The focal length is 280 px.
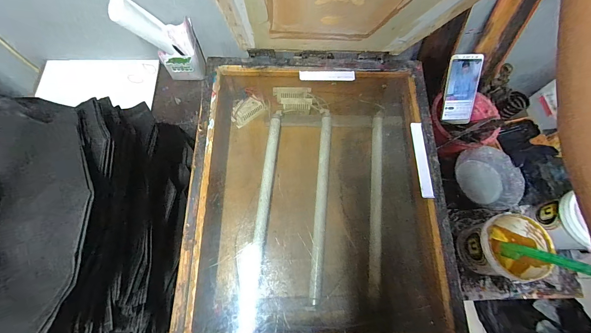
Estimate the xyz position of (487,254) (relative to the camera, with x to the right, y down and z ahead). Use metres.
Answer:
(0.373, 0.172, 0.548)

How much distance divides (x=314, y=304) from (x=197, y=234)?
0.268 meters

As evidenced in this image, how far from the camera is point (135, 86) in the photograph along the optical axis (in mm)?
779

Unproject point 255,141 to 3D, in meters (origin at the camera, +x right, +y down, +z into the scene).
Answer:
(-0.106, -0.064, 0.711)

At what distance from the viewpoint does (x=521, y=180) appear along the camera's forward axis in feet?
2.165

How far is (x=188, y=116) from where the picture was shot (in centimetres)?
75.6

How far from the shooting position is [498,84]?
2.241 feet

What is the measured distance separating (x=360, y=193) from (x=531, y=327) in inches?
40.04

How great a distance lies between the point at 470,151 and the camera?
69.8cm

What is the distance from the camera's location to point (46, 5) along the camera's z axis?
657 millimetres

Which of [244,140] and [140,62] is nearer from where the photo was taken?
[244,140]

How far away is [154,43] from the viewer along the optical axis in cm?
68.7

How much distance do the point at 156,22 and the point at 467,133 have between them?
76.1cm

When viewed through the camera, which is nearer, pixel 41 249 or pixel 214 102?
pixel 41 249

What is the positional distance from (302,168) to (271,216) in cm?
14.1

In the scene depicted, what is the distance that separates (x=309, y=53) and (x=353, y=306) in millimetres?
559

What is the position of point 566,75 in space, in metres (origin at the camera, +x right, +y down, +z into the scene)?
(0.189, -0.064, 0.198)

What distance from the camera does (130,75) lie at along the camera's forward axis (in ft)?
2.613

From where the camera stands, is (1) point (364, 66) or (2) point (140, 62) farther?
(2) point (140, 62)

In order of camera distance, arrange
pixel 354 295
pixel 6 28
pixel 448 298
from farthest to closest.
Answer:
pixel 6 28 → pixel 354 295 → pixel 448 298

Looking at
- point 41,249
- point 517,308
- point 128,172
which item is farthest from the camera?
point 517,308

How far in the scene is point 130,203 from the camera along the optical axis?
0.416 m

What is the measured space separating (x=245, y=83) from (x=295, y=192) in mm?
317
